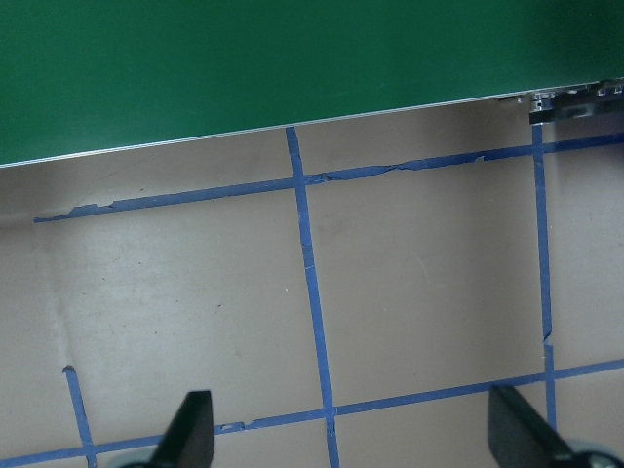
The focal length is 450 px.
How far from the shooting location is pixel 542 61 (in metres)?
0.360

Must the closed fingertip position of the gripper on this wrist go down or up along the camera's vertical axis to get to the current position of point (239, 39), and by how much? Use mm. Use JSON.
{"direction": "up", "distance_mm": 204}

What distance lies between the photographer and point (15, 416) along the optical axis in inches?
17.59

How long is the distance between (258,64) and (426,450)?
419 mm

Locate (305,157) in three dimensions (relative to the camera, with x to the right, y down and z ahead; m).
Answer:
(-0.008, -0.073, 0.431)

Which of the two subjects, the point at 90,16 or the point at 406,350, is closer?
the point at 90,16

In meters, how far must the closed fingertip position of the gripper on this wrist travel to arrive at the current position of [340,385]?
0.322

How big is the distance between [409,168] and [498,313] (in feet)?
0.584

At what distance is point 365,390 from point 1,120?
1.315 feet

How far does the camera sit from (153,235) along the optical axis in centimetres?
43.1

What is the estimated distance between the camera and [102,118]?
34.2cm

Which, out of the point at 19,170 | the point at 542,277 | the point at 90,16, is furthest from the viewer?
the point at 542,277

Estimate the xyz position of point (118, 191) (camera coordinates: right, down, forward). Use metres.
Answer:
(-0.182, -0.040, 0.423)

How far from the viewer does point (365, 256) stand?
449 millimetres

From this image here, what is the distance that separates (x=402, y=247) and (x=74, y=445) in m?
0.386

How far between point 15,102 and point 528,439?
0.386 metres

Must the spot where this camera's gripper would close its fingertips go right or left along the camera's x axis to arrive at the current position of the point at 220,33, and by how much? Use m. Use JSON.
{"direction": "left", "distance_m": 0.082}

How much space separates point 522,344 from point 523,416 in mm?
392

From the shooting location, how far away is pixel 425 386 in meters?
0.473

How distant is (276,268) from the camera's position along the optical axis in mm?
444

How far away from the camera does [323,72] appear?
34.9cm

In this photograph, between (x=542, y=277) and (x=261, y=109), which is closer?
(x=261, y=109)

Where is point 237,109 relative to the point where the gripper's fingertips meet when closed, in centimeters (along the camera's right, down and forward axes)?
(-7.0, -15.3, 18.8)

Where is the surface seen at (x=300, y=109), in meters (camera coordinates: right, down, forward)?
(-0.010, -0.096, 0.351)

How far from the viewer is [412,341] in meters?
0.465

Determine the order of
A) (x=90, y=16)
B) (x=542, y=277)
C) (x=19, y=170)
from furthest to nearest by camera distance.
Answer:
(x=542, y=277), (x=19, y=170), (x=90, y=16)

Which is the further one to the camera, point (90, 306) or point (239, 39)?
point (90, 306)
